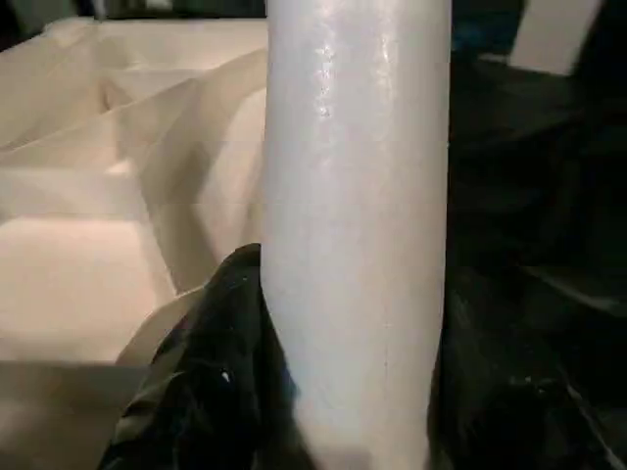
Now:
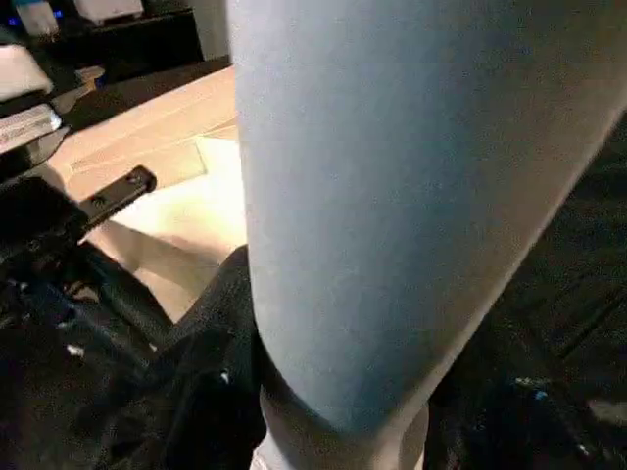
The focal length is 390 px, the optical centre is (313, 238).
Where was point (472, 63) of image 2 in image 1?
moved
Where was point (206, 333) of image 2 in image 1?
on the gripper
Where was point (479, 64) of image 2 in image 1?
moved
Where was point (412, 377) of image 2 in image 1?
on the gripper
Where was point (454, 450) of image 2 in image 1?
on the gripper
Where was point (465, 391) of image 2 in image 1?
on the gripper
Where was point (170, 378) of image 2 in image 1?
on the gripper
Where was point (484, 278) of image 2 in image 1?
on the gripper
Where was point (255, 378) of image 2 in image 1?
on the gripper
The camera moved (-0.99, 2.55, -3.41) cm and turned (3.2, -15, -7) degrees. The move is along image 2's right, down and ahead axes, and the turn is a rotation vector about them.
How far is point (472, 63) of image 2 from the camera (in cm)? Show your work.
In image 1: it moved, so can't triangulate
Depth ≈ 3.6 cm
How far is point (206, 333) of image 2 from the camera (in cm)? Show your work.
In image 1: it moves with the camera, so can't triangulate
Depth ≈ 7.1 cm
